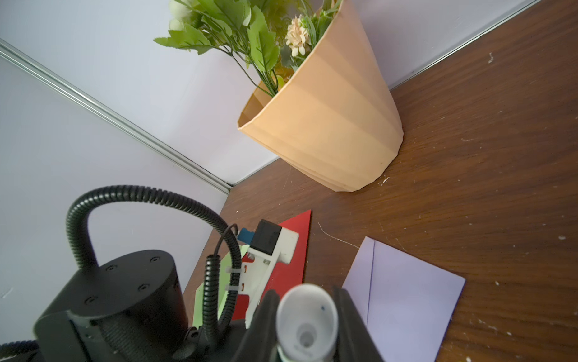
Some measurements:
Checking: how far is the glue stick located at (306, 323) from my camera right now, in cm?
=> 6.8 cm
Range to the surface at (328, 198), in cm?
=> 37.8 cm
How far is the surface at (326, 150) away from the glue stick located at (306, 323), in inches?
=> 8.3 in
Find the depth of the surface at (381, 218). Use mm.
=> 274 mm
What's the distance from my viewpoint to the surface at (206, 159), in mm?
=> 786 mm
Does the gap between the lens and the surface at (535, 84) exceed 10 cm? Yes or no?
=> yes
